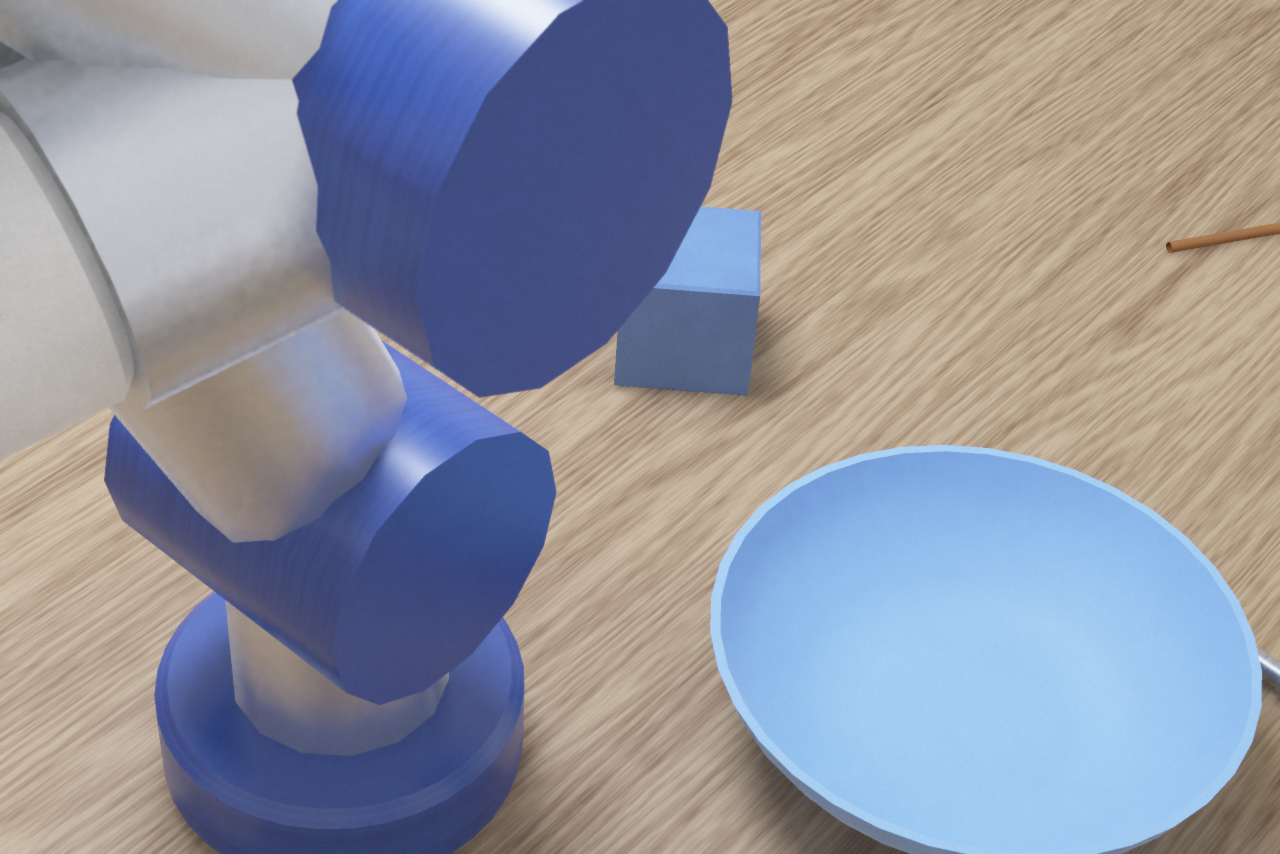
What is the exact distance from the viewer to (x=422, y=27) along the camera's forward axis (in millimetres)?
366

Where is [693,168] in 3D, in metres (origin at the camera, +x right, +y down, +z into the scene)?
(0.010, -0.049, 0.419)

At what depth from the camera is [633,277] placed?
1.383 feet

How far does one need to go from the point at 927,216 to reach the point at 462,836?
36.5 centimetres

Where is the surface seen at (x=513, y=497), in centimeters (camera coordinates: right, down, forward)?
(-3.4, 1.9, 59.0)

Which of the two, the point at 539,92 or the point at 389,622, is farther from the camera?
the point at 389,622

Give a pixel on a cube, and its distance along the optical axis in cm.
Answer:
[699, 311], 78.2 cm

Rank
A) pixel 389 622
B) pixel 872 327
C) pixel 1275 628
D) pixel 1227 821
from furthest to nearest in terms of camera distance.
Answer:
pixel 872 327 → pixel 1275 628 → pixel 1227 821 → pixel 389 622

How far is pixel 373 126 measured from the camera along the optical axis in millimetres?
366

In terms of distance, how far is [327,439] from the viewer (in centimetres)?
53.4

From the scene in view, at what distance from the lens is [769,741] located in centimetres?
63.4

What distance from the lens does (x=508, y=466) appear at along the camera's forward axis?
1.904 feet

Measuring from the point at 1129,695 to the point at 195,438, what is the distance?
0.330 meters

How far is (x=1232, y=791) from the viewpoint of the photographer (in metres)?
0.687

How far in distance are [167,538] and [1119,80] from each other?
21.50 inches

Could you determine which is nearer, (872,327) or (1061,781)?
(1061,781)

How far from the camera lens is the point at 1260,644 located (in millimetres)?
733

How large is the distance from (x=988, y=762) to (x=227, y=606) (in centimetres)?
24.0
